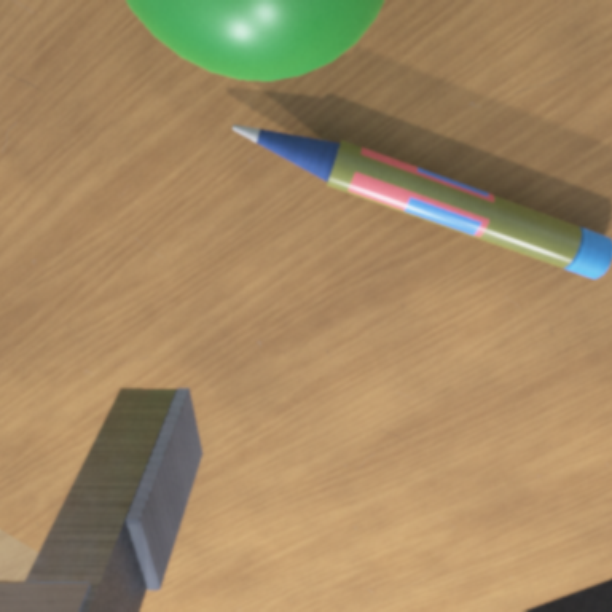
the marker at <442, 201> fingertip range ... 9.5 centimetres.
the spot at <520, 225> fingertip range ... 10.0 centimetres.
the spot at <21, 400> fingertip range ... 22.4 centimetres.
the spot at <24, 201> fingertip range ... 17.6 centimetres.
